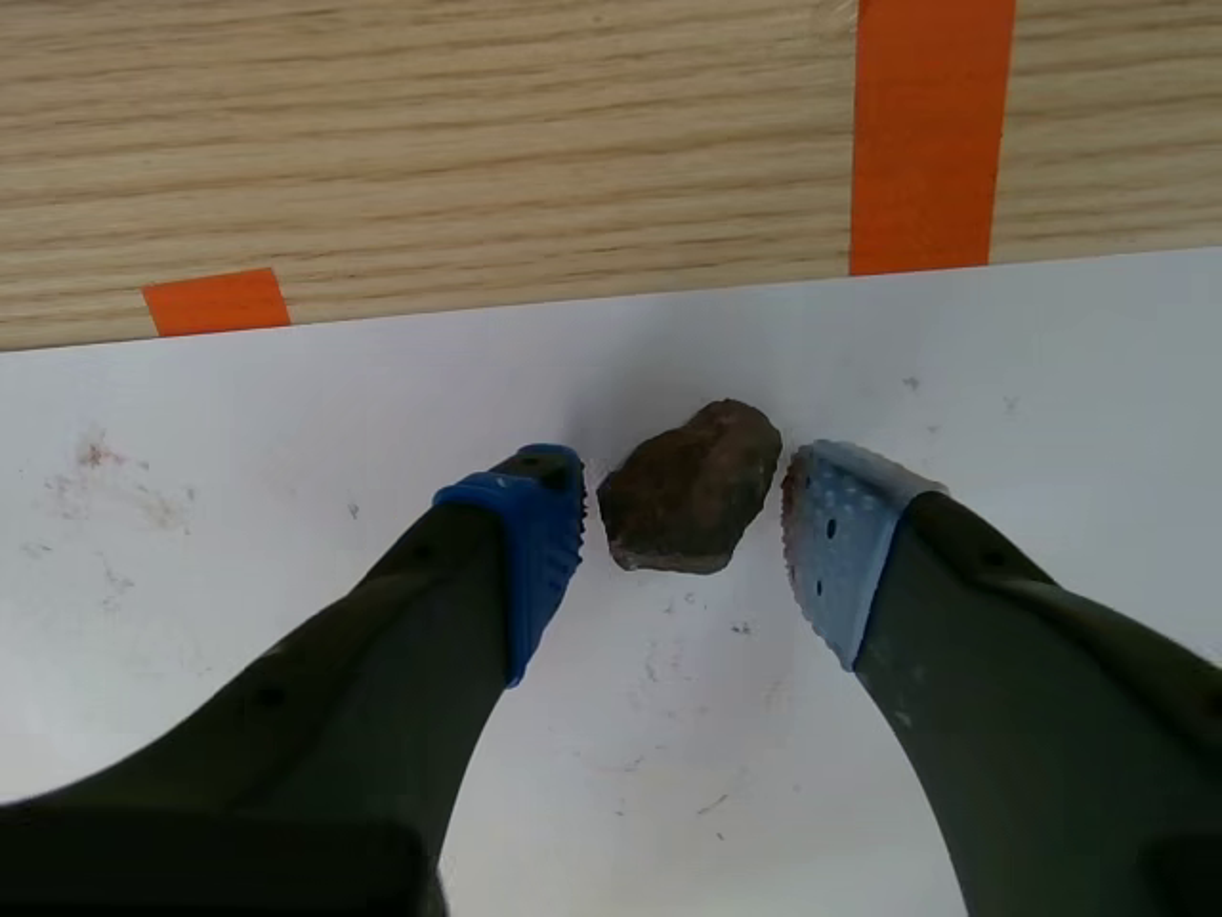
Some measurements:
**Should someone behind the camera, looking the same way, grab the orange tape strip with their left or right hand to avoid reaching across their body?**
right

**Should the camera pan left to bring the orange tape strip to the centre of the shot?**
no

